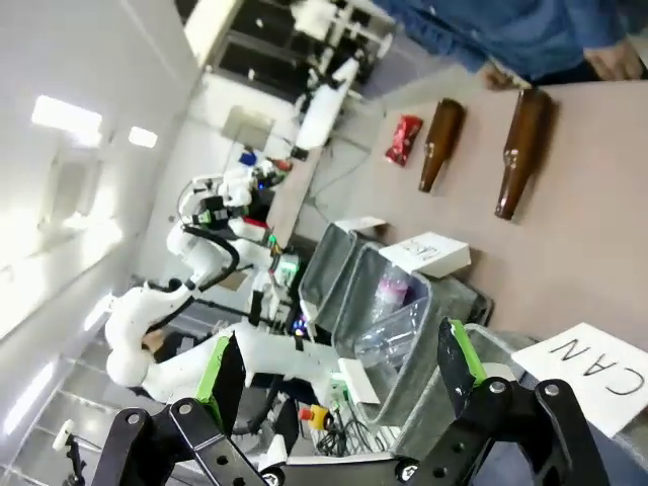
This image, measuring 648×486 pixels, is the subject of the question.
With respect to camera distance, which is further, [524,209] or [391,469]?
[524,209]

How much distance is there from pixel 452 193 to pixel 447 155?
0.288 feet

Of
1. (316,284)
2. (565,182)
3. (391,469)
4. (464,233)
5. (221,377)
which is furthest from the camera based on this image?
(316,284)

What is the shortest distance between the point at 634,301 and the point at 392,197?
25.95 inches

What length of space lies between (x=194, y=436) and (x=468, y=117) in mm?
680

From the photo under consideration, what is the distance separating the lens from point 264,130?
4.737 meters

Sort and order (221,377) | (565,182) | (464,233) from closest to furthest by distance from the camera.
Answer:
(221,377), (565,182), (464,233)

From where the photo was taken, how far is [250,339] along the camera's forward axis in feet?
2.951

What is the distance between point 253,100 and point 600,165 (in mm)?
4913

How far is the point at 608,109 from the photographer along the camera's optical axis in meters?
0.294

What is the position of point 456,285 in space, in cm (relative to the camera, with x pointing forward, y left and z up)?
(45.0, -17.8, -4.0)

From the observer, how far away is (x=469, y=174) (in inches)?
22.44

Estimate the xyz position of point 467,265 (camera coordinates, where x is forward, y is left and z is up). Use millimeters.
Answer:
(517, -222, -17)

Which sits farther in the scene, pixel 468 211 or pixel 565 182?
pixel 468 211

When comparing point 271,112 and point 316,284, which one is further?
point 271,112

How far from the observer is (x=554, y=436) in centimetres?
7.2

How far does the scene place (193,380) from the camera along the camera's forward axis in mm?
804

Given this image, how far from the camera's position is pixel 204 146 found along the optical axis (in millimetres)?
4762

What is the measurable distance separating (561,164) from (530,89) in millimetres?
117

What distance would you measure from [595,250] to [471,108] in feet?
1.321

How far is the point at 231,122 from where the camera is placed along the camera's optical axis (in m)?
4.717

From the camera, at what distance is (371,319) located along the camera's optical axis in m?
0.664

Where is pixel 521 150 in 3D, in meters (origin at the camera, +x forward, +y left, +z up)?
(0.410, -0.261, 0.132)
